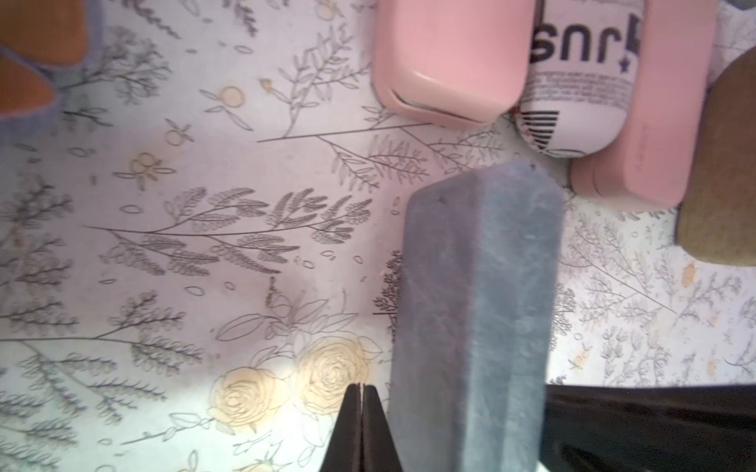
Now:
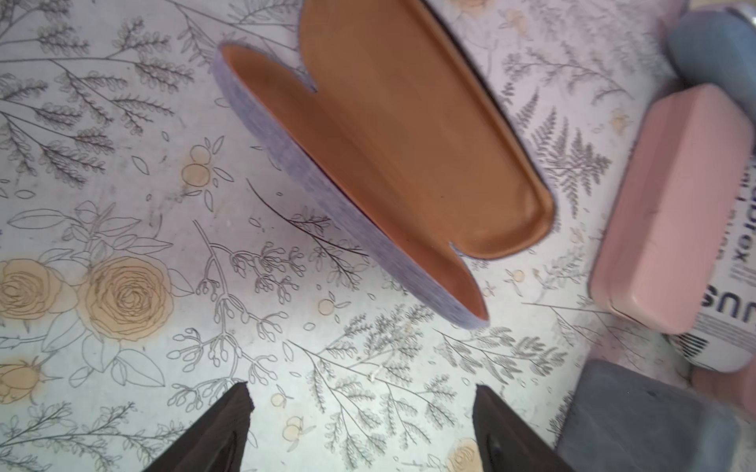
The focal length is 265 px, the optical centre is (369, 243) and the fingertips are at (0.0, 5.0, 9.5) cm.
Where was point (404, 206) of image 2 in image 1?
out of view
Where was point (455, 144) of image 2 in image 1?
out of view
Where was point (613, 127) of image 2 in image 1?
out of view
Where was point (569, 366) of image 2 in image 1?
[381, 218]
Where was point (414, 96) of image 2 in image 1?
out of view
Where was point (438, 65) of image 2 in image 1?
out of view
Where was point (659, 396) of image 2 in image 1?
[446, 198]
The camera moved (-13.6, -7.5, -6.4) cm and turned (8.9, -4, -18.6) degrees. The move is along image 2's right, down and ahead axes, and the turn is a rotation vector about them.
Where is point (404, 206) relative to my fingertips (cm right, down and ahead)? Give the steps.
Same point in image 1: out of view, so can't triangulate
Depth by eye ~ 14.9 cm
Right of the camera = (x - centre x) * depth / focal length = (404 - 369) * 14.9 / 265 = 2.0 cm
Down from the camera = (y - centre y) * depth / focal length = (206 - 243) * 14.9 / 265 = -2.1 cm
Offset = (right, down, depth) - fingertips = (2.0, -2.1, 14.9) - (0.0, 5.0, 9.5) = (2.0, -7.1, 5.4) cm
Between the fingers? no
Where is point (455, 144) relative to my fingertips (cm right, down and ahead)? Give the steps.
Same point in image 1: out of view, so can't triangulate
Depth by eye ~ 13.6 cm
Right of the camera ~ 4.4 cm
Down from the camera ~ -4.8 cm
Offset = (right, down, depth) - fingertips = (4.4, -4.8, 13.6) - (0.0, 5.0, 9.5) = (4.4, -9.8, 4.1) cm
Between the fingers? no
